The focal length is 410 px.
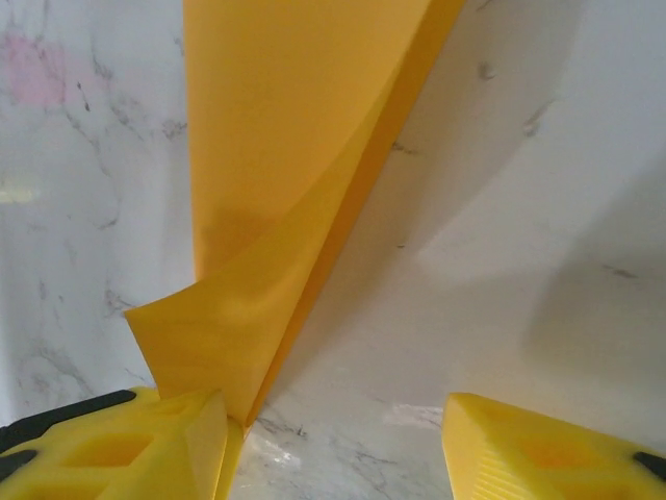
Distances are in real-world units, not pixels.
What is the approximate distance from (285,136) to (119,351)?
5.93 inches

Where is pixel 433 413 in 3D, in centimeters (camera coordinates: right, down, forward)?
(2.5, 4.0, 10.3)

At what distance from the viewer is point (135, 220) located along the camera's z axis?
16.7 centimetres

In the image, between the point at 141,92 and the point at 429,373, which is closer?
the point at 429,373

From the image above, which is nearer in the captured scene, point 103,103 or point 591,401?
point 591,401

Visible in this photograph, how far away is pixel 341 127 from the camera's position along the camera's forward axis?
0.327ft

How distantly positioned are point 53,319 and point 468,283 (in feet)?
0.820

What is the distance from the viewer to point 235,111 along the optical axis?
0.119 meters

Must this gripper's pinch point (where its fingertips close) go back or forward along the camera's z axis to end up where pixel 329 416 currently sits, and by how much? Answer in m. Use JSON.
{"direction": "forward", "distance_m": 0.031}

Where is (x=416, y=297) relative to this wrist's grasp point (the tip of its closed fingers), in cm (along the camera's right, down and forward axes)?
(2.0, -2.5, 0.6)

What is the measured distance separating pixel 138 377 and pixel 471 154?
18.0cm

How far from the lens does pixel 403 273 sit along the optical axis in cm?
10.0

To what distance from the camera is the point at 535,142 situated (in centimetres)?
7.8

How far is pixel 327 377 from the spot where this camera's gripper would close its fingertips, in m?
0.029

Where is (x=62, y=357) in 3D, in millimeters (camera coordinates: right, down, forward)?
(-163, 63, 245)

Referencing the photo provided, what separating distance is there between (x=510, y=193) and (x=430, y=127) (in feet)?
0.073

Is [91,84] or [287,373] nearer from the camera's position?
[287,373]

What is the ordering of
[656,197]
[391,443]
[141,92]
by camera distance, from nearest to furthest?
[656,197], [391,443], [141,92]

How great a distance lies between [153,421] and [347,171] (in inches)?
2.61

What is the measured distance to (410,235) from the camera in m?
0.097

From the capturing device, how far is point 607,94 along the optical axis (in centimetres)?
7.0

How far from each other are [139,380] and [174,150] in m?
0.114

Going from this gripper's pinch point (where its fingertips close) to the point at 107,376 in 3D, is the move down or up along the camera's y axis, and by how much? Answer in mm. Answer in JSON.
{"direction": "down", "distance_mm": 28}

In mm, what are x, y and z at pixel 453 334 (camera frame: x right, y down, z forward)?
(28, 19, 96)

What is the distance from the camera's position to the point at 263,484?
5.93 inches

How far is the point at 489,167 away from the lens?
0.084m

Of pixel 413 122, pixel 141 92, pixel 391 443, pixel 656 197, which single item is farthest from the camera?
pixel 141 92
